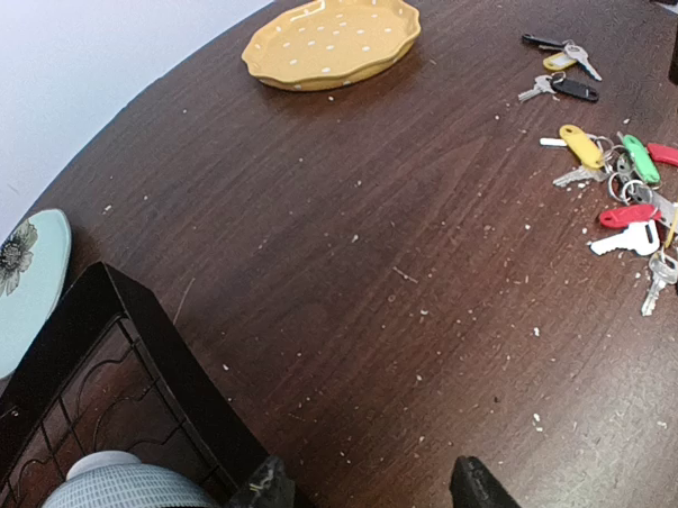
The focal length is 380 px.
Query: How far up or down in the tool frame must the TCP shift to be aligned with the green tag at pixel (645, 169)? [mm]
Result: 68 mm up.
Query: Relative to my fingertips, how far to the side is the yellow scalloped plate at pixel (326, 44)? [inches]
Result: 2.1 in left.
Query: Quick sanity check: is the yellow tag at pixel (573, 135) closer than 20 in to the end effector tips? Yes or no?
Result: Yes.
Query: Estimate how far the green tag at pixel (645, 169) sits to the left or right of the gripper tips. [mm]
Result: 210 mm right.
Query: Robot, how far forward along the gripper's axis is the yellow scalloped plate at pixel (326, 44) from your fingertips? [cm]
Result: Approximately 36.6 cm.
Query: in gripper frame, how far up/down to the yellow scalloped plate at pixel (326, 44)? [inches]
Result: 6.7 in up.
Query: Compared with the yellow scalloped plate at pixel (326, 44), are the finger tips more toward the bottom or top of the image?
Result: Bottom.
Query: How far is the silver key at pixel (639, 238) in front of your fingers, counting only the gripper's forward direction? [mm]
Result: Approximately 146 mm.
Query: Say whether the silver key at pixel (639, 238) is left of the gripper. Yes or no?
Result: No.
